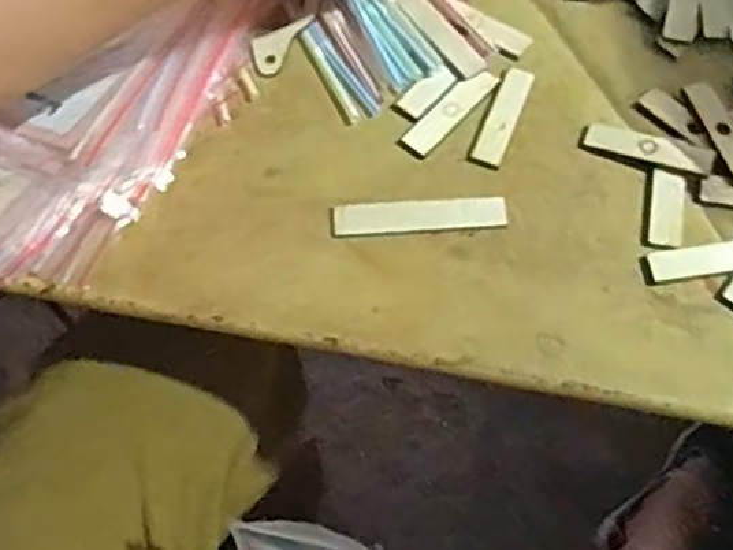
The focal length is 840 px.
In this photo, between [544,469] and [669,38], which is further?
[544,469]

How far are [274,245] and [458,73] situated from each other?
12.9cm

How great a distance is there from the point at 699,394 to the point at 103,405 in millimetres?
284

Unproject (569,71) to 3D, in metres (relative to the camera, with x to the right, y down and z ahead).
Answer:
(0.104, -0.104, 0.427)

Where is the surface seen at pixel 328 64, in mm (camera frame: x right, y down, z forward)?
(-19, -107, 429)

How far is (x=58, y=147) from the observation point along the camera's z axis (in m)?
0.391

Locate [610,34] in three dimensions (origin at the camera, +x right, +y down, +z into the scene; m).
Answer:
(0.128, -0.125, 0.434)

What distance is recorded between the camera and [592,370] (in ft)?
1.165

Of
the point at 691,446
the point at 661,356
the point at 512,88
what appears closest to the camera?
the point at 661,356

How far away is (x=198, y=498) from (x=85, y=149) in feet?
0.640

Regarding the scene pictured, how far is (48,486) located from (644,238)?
0.305 m

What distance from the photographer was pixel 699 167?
0.388 meters

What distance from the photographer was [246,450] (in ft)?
1.613

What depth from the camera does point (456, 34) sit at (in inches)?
16.97

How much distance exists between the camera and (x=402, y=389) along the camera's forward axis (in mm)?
1126

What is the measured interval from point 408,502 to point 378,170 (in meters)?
0.754

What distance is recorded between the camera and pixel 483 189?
0.398 metres

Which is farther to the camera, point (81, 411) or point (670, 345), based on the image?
point (81, 411)

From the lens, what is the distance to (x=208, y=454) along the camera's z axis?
455mm

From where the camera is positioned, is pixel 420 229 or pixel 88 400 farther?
pixel 88 400

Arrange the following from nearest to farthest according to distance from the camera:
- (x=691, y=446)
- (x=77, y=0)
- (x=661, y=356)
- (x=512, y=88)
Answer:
(x=77, y=0) → (x=661, y=356) → (x=512, y=88) → (x=691, y=446)

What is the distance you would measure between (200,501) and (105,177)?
18.5cm

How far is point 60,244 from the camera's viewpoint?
384 millimetres
